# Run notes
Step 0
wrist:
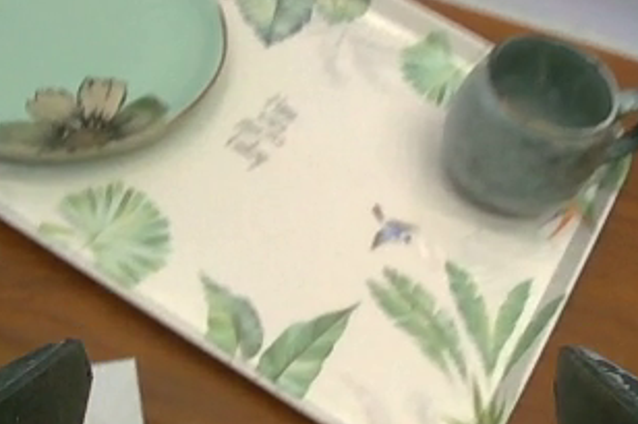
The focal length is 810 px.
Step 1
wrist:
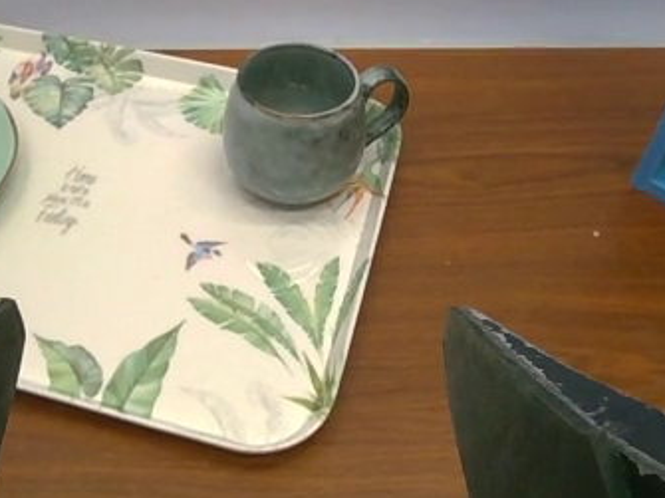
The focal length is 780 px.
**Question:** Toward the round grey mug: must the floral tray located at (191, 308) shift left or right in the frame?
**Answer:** Right.

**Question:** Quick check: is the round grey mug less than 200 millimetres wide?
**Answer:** Yes.

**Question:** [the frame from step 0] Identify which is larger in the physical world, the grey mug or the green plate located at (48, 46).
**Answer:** The green plate.

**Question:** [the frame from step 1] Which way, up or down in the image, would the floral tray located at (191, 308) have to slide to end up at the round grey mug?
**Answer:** Up.

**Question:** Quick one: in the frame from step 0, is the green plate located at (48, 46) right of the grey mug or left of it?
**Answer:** Left.

